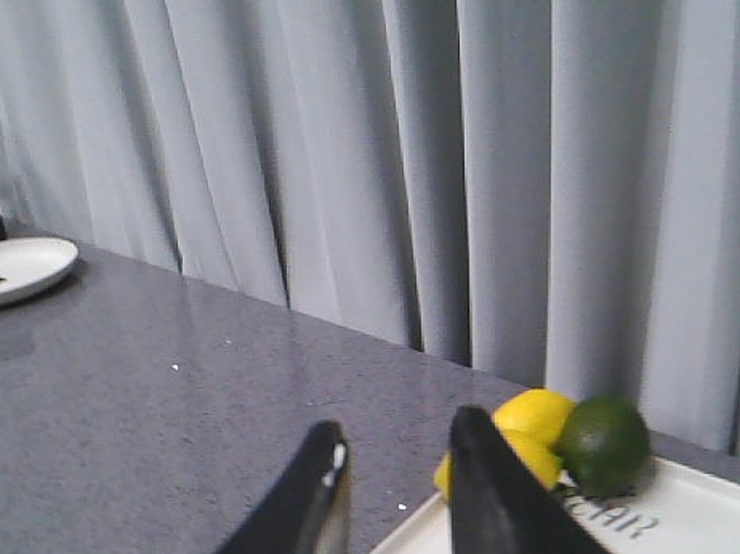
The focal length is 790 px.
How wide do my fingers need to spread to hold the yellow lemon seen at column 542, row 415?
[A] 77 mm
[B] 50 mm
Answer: [B] 50 mm
